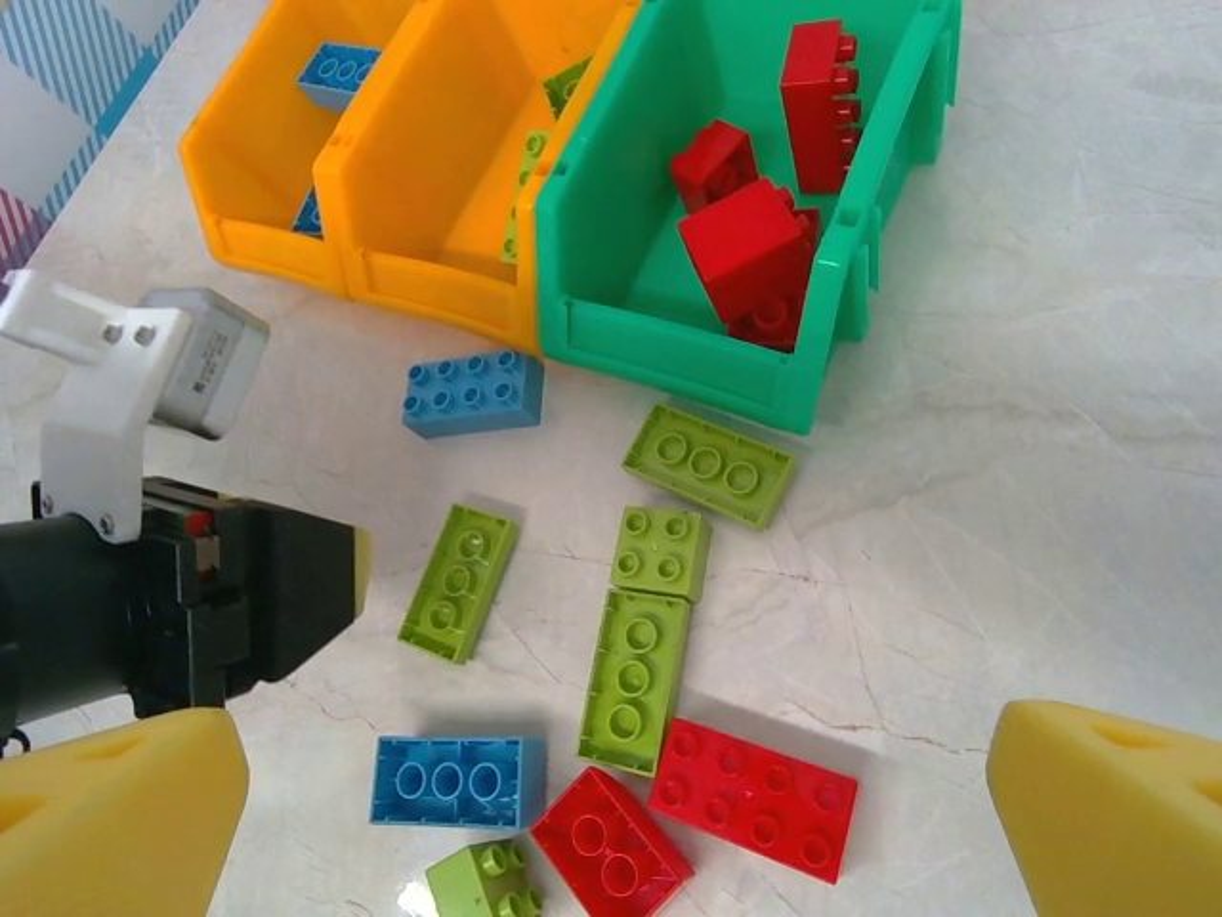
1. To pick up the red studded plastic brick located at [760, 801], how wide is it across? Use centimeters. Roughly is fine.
3 centimeters
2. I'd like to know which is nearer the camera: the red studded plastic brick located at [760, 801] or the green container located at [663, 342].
the red studded plastic brick
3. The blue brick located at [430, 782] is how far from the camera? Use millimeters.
284 millimeters
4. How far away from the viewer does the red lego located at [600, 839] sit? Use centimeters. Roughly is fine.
25 centimeters
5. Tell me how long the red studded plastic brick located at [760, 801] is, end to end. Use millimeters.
63 millimeters
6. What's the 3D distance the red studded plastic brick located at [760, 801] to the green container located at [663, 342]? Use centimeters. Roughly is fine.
17 centimeters
